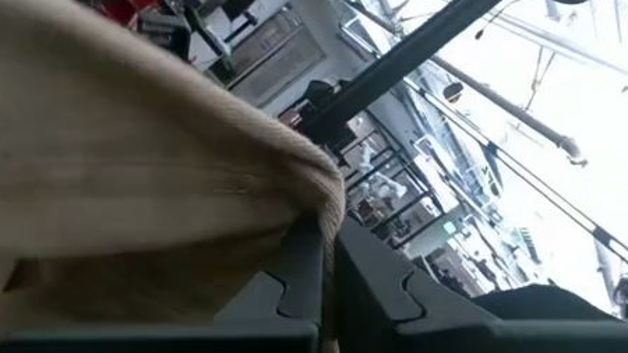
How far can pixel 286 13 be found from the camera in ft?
15.459

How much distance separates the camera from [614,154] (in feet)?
11.529

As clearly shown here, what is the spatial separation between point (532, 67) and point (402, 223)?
1.887 metres

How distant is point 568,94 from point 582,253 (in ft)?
4.718

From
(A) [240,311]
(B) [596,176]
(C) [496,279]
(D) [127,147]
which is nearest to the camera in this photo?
(A) [240,311]

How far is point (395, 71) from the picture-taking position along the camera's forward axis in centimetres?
62.9

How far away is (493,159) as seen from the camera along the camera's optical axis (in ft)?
14.584

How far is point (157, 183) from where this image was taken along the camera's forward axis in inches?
4.51

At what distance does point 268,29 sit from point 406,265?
492.7 centimetres

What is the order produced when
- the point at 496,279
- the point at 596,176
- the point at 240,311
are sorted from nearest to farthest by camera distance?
the point at 240,311 < the point at 596,176 < the point at 496,279

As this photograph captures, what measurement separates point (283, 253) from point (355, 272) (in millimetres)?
13

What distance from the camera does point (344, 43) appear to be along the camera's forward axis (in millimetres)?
4923

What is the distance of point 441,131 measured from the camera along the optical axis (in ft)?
15.446

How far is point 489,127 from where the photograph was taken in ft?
14.726

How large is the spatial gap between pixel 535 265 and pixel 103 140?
4968 millimetres

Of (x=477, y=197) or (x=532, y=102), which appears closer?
(x=532, y=102)

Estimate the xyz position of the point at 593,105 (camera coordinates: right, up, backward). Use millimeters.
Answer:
(2064, 531, -3448)

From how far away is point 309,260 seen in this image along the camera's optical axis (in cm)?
8.0

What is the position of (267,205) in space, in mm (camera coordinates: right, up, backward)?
(-12, -7, -112)

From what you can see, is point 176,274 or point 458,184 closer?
point 176,274

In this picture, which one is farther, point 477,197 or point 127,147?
point 477,197

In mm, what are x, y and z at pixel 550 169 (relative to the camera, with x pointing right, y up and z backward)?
(2063, 65, -4087)
